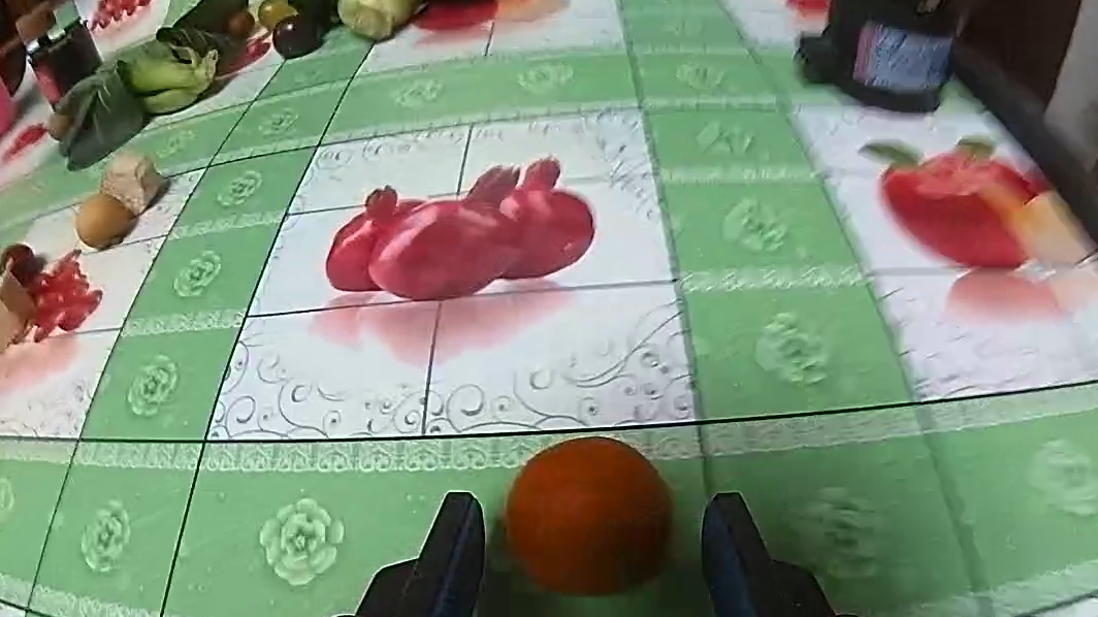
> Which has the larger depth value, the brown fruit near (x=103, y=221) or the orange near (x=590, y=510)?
The brown fruit
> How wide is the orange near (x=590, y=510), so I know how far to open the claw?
3.1 cm
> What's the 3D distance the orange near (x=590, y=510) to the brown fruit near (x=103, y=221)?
24.3 cm
